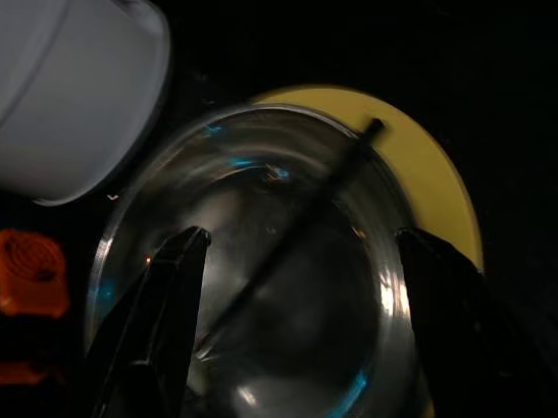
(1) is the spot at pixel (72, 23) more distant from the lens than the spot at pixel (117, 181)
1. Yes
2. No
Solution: 2
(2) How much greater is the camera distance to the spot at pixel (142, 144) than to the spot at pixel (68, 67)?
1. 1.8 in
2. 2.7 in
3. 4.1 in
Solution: 2
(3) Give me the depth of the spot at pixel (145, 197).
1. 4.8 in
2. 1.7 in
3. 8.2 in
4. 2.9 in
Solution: 3
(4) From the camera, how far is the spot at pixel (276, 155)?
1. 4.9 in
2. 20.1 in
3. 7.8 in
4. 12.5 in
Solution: 3
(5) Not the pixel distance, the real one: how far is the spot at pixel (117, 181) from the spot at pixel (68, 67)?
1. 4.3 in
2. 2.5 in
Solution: 1
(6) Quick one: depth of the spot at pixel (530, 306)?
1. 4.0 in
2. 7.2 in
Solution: 2
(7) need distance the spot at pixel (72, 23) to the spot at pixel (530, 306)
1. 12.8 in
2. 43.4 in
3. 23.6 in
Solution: 1
